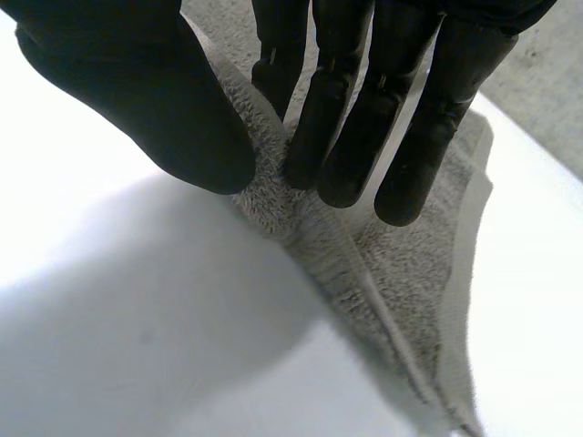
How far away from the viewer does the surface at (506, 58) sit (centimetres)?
52.0 cm
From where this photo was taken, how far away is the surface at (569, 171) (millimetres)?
504 mm
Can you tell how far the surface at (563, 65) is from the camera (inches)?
19.0 in
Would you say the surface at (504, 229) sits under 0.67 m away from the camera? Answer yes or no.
yes
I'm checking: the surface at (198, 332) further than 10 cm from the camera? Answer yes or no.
yes
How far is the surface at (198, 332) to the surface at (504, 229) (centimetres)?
32.5 cm
